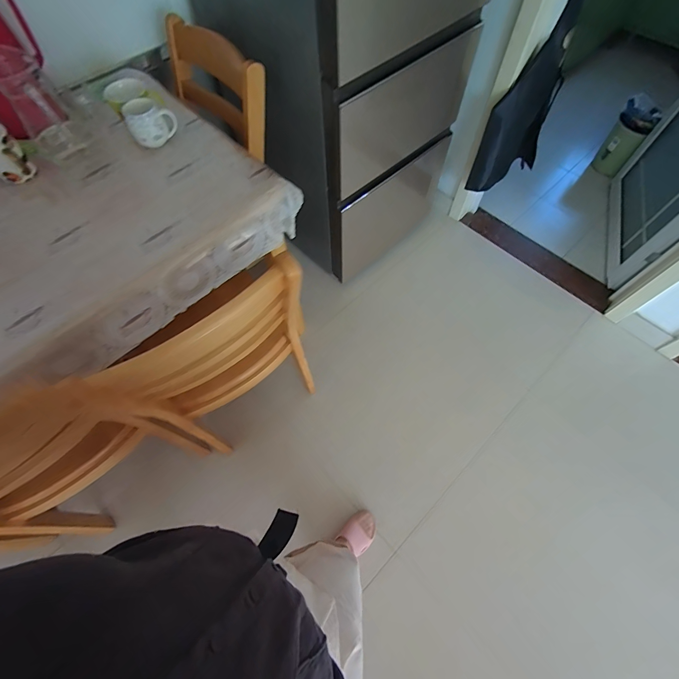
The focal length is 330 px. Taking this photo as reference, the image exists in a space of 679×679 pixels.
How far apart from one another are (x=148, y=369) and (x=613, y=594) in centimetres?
167.7

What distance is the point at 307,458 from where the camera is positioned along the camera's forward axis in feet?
4.41

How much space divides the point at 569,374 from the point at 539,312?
35.3 centimetres

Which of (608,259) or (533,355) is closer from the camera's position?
(533,355)

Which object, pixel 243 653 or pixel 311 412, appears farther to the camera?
pixel 311 412

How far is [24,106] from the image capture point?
2.414 ft

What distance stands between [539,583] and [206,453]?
1414 millimetres

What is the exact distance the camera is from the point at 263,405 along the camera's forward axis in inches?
53.65

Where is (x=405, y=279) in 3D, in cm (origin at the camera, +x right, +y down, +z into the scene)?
(31.7, -28.8, 159.8)

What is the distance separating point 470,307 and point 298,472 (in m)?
1.13

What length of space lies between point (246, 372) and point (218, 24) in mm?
1299

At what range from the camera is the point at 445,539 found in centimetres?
162.2

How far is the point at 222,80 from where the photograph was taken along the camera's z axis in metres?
1.16

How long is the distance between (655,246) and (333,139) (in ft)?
4.34

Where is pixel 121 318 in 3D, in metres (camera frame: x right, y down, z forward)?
(-0.465, -0.046, 0.715)

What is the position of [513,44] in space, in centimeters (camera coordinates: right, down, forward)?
(56.8, -96.5, 109.4)

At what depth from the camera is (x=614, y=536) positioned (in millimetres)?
1312

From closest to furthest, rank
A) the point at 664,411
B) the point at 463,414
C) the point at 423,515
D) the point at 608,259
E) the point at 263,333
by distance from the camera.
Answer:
the point at 263,333 → the point at 423,515 → the point at 463,414 → the point at 664,411 → the point at 608,259

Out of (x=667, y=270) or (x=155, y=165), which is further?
(x=667, y=270)

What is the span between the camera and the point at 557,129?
2051 millimetres

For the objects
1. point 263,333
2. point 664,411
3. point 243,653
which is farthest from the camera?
point 664,411

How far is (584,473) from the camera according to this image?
157.2 centimetres

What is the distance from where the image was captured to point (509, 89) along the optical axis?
1.19 metres
